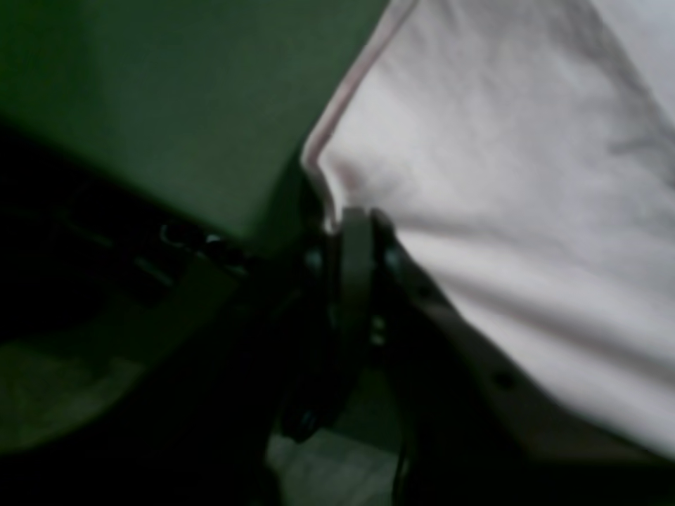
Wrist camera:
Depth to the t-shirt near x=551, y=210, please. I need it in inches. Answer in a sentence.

The t-shirt near x=551, y=210 is at a depth of 6.0 in.

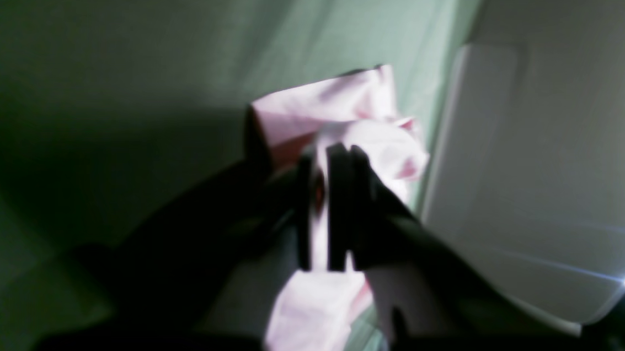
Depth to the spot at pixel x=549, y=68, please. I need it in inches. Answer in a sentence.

The spot at pixel x=549, y=68 is at a depth of 20.8 in.

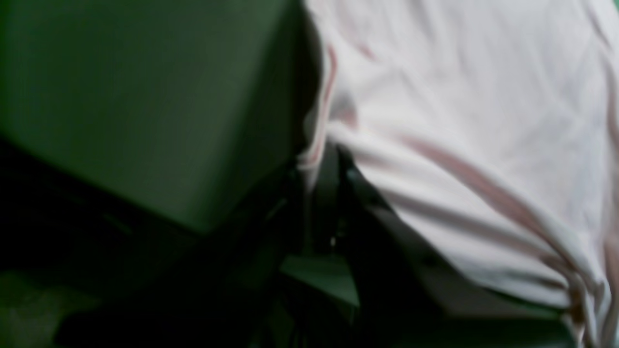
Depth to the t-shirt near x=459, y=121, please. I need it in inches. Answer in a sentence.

The t-shirt near x=459, y=121 is at a depth of 8.3 in.

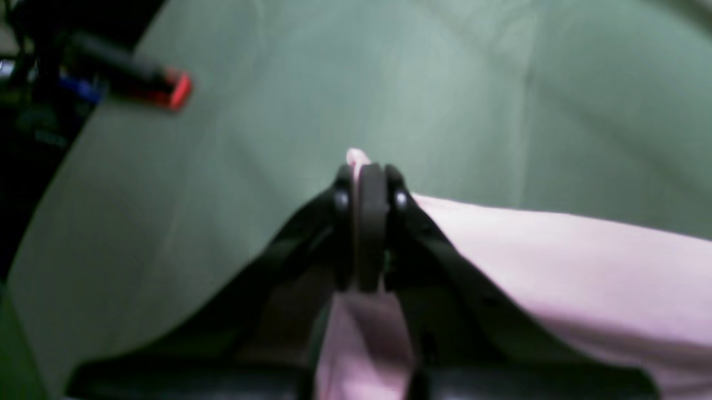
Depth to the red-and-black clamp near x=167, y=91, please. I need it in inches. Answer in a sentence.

The red-and-black clamp near x=167, y=91 is at a depth of 9.8 in.

